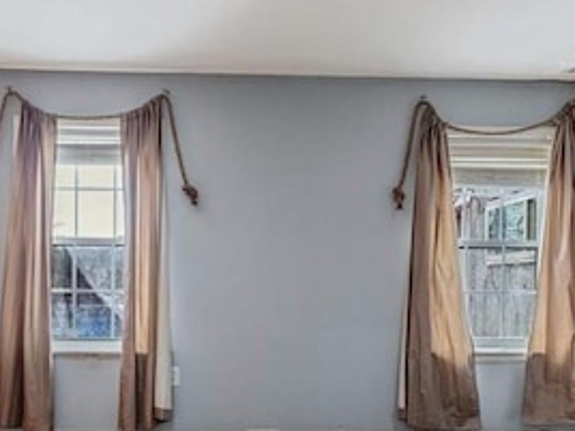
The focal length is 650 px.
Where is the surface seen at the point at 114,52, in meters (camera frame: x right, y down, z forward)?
(-0.99, -0.91, 3.80)

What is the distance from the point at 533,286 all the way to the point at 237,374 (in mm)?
2033

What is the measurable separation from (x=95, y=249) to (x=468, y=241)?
244 centimetres

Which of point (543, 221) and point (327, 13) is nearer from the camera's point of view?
point (327, 13)

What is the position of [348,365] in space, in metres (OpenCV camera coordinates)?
(0.39, 0.97, 4.08)

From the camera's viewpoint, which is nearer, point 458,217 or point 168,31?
point 168,31

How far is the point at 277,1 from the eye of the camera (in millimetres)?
3169

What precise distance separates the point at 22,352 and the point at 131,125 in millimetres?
1558

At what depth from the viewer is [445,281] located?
13.6ft

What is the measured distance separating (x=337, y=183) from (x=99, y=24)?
1695mm

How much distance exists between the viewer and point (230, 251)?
4102 millimetres

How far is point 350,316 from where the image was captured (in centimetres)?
412

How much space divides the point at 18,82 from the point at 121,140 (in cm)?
74

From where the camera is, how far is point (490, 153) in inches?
173

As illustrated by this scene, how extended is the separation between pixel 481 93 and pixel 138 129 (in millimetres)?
2196

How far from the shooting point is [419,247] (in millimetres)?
4142

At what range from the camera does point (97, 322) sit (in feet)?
13.3

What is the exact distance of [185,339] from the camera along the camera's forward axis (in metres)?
3.99

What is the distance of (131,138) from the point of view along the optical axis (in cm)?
407

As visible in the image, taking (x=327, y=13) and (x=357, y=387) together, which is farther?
(x=357, y=387)

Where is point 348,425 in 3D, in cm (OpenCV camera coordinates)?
(39, 135, 403)
